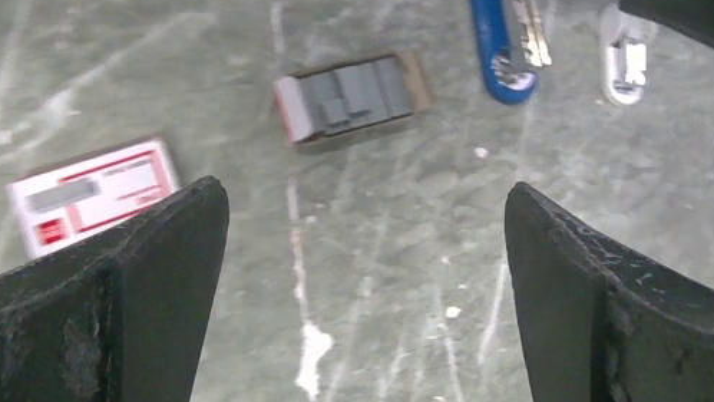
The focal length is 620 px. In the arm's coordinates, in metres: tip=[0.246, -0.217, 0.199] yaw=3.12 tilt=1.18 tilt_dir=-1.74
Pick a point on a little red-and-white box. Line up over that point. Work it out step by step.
Little red-and-white box: at (81, 195)
Spot straight below the gripper: (249, 242)
Error right in the image ≈ -0.081 m
Error up in the image ≈ 0.017 m
Image right, in the arm's axes = (cos(yaw), sin(yaw)) = (cos(3.12), sin(3.12)) = (-1.000, 0.022)
Image up, in the arm's axes = (-sin(yaw), cos(yaw)) = (-0.022, -1.000)
Move = error right · image right + error up · image up = -0.081 · (-1.000, 0.022) + 0.017 · (-0.022, -1.000) = (0.081, -0.019) m
Goal = tip + move = (0.246, -0.217) + (0.081, -0.019) = (0.327, -0.236) m
Length of the move = √(0.081² + (-0.019)²) = 0.083 m
Already lined up (within 0.02 m)? 0.083 ≥ 0.02, so no
